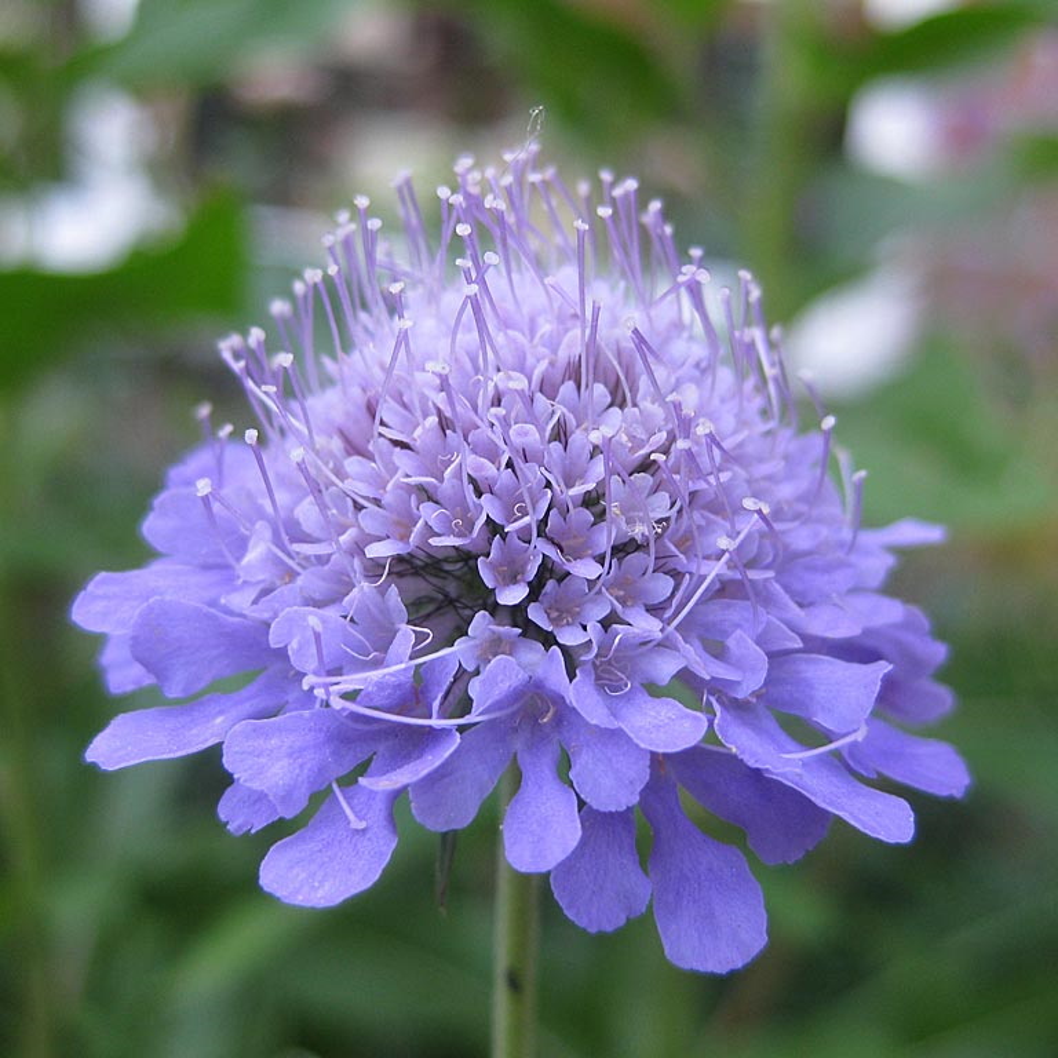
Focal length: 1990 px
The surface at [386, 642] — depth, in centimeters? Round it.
approximately 12 centimetres
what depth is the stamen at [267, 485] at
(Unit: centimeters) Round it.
approximately 12 centimetres
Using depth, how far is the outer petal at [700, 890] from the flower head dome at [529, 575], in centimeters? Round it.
approximately 2 centimetres
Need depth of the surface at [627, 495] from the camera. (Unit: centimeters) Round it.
approximately 12 centimetres
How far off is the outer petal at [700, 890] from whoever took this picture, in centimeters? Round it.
approximately 11 centimetres
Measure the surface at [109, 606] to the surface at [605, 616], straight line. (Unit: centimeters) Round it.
approximately 3 centimetres
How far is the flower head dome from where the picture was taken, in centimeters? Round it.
approximately 12 centimetres
